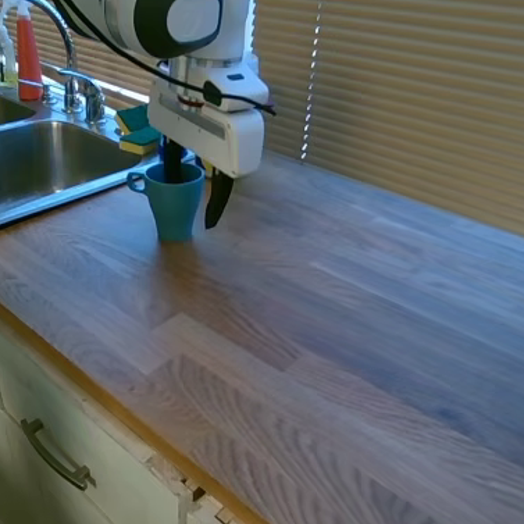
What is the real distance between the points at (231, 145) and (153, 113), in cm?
17.2
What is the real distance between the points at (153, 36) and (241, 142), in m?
0.151
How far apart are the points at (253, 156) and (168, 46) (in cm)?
16.0
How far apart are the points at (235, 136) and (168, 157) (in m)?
0.168
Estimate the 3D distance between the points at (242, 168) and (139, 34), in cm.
18.8
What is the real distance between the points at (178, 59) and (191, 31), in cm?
7.8
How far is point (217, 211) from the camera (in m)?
0.712
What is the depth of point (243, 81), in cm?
60.8
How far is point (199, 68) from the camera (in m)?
0.608
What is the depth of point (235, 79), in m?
0.606
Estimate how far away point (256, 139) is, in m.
0.621
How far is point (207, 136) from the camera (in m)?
0.655
